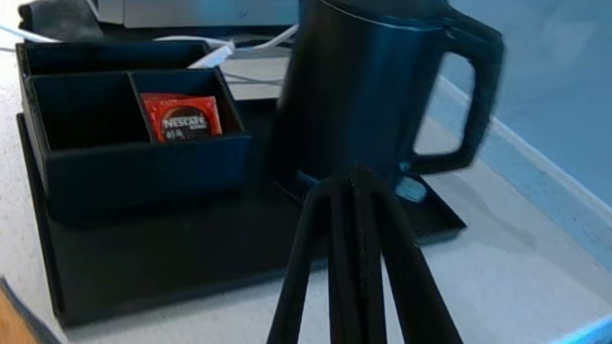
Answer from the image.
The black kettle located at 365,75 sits 42.6cm from the camera.
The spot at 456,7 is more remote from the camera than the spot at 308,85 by 19.9cm.
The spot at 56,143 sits 46.0cm from the camera.
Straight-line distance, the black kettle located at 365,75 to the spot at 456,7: 28.6cm.
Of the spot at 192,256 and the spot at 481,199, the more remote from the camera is the spot at 481,199.
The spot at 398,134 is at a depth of 45.8cm.
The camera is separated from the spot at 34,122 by 39.1cm.
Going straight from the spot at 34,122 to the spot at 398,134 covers 28.6cm.
